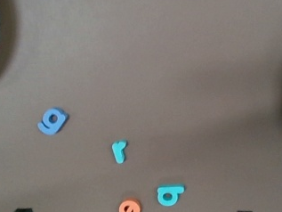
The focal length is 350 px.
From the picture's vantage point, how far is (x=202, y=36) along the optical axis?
1.241ft

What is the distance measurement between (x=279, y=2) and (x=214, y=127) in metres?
0.156

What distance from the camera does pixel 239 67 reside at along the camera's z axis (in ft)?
1.251

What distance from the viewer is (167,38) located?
0.383 m

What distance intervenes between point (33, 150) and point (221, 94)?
9.26 inches

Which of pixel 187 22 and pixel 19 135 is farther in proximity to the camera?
pixel 19 135

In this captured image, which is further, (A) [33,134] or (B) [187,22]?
(A) [33,134]

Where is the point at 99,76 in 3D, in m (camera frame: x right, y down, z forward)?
(-0.046, -0.035, 0.399)

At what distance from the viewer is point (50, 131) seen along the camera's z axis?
1.345ft

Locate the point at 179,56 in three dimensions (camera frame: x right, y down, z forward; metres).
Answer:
(0.044, -0.056, 0.385)

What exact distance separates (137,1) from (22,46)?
0.142 metres

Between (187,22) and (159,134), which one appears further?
(159,134)

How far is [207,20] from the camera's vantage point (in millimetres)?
374

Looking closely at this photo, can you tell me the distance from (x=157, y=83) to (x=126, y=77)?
0.116ft

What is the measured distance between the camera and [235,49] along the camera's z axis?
1.238ft

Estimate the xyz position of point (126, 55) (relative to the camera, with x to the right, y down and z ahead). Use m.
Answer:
(-0.016, -0.057, 0.391)

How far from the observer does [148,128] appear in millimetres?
407

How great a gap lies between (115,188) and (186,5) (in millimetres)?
232

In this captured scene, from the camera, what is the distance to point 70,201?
0.437 metres

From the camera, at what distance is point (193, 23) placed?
0.376 meters
